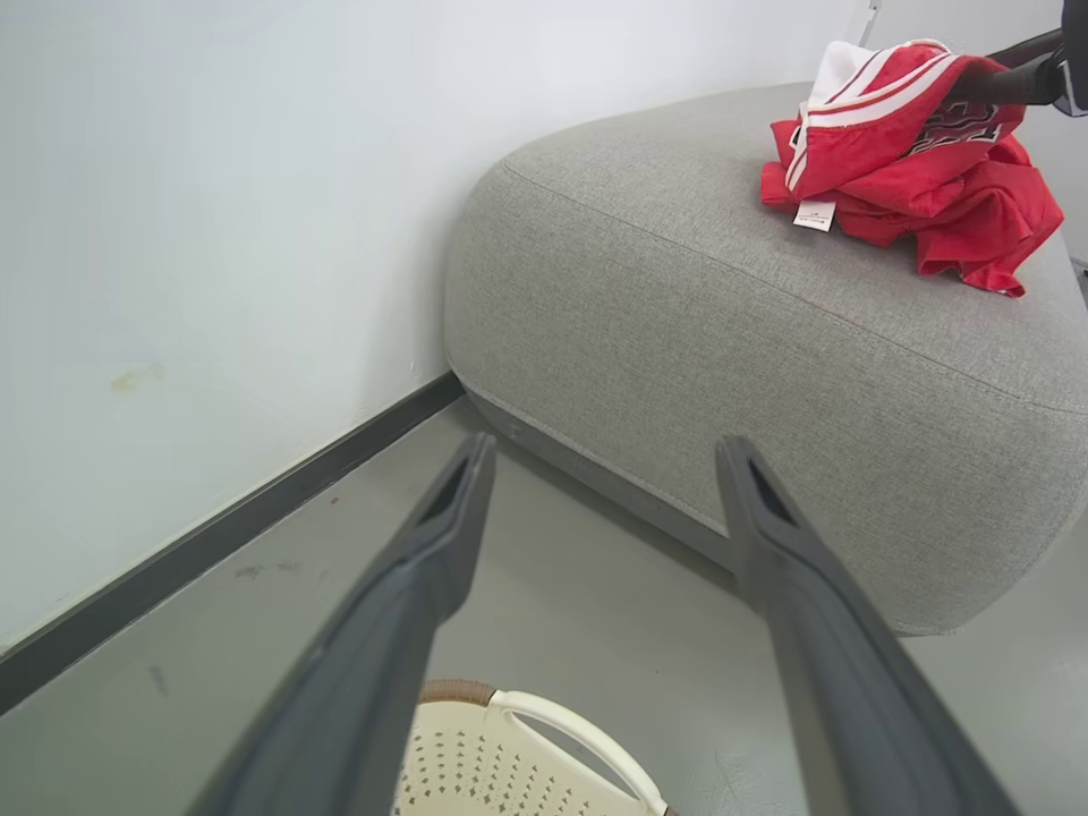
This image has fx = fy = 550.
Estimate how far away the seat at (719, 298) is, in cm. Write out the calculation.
True span ≈ 52.4 cm
Opposite edges: (494, 166), (1081, 512)
Span in the image = √((1081 − 494)² + (512 − 166)²) = 681 px
Depth = focal length × true span / span in the image = 550 × 52.4 / 681 = 42.3 cm
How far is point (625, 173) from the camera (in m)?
0.45
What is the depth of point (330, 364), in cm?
51.5
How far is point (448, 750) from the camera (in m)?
0.35
